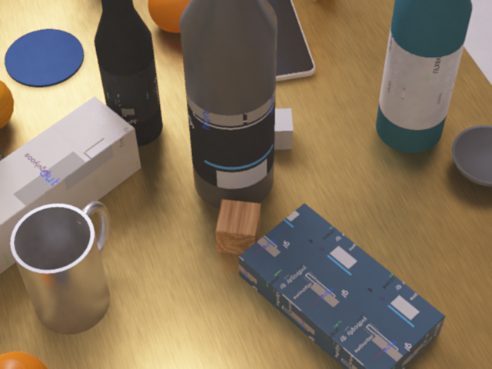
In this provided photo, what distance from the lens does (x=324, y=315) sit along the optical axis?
875mm

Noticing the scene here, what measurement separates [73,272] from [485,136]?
488 millimetres

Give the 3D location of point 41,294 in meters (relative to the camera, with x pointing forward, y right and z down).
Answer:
(0.851, -0.187, 0.101)

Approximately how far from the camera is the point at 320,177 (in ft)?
3.350

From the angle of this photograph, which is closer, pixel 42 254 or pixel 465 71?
pixel 42 254

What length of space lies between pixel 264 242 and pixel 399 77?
0.222 metres

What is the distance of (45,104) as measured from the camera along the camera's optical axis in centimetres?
109.0

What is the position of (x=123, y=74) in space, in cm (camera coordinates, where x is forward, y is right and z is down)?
(95.7, -12.6, -11.3)

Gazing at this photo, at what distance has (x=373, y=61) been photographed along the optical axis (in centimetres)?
112.6

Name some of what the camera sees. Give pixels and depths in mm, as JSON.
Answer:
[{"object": "coaster", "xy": [44, 58], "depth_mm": 1130}, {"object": "cube", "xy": [237, 226], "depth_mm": 934}]

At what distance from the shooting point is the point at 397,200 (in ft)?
3.285

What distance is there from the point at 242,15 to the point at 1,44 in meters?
0.466

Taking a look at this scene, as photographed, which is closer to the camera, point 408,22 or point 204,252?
point 408,22

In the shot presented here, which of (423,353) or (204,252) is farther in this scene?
(204,252)

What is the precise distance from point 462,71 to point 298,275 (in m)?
0.374

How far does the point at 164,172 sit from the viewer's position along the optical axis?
1027 mm

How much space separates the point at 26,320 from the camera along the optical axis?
3.010ft

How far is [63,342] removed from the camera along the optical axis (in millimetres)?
903
